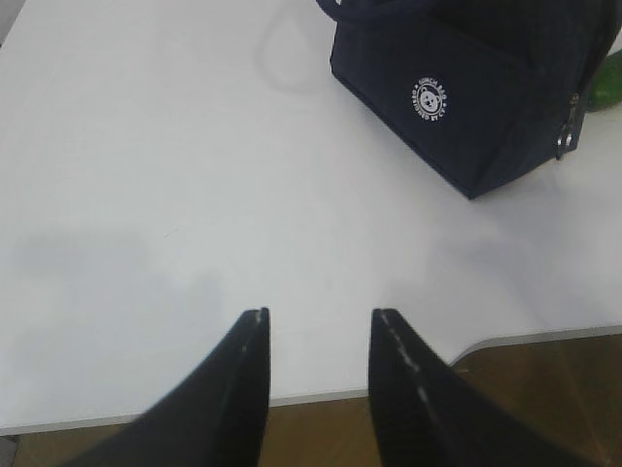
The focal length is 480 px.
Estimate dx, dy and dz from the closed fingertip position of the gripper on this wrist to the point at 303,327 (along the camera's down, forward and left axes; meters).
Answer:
(0.038, 0.199, 0.008)

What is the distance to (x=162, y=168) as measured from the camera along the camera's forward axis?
41.5 cm

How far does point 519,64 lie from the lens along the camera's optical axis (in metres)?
0.293

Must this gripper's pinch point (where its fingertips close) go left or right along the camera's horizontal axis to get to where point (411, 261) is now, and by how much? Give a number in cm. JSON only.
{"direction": "right", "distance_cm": 7.0}

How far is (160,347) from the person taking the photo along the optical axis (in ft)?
1.038

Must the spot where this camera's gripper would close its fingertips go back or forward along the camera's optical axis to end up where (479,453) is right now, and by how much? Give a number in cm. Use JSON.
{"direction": "back", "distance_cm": 5.3}

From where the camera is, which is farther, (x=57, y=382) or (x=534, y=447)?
(x=57, y=382)

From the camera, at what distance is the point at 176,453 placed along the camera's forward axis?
0.225 feet

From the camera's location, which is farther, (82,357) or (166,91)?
(166,91)

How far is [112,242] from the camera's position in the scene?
37.0cm

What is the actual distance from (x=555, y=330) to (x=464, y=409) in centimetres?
26.6

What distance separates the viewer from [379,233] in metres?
0.361

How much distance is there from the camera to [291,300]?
13.07 inches

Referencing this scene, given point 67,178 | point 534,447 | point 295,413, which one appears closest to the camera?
point 534,447

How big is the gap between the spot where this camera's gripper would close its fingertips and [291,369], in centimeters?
19.3

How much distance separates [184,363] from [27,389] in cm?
9.9

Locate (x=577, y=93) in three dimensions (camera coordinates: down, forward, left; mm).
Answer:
(-82, 320, -177)

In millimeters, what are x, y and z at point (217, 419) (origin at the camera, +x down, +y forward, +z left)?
(34, 82, 16)

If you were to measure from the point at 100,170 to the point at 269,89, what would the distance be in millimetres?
175

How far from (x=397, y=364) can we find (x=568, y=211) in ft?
1.027

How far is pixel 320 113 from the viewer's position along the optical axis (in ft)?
1.467

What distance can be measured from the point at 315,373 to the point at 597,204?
248 millimetres

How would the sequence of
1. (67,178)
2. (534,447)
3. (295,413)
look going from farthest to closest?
1. (67,178)
2. (295,413)
3. (534,447)

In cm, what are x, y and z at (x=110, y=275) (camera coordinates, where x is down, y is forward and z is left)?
(4.2, 35.2, 14.7)

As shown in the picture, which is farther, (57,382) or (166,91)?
(166,91)

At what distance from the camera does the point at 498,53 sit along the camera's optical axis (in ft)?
0.976

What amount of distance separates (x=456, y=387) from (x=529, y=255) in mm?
286
